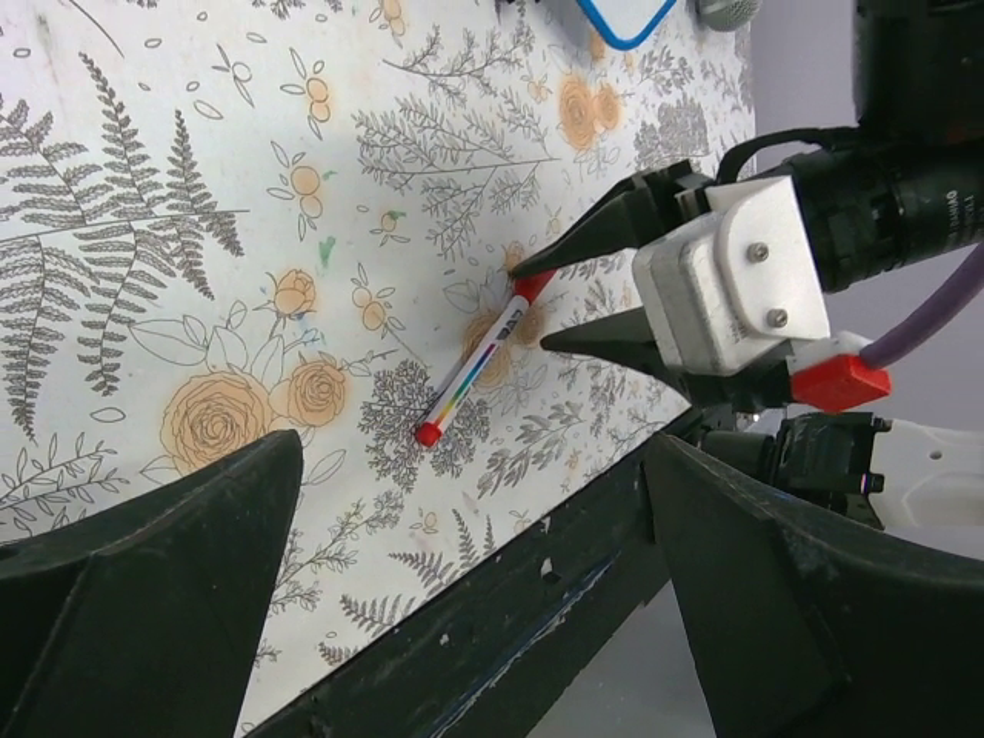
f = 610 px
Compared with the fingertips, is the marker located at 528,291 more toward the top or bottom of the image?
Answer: top
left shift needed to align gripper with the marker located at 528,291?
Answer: no
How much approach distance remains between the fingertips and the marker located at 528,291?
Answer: roughly 16.8 centimeters
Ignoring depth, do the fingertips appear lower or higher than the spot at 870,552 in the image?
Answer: higher
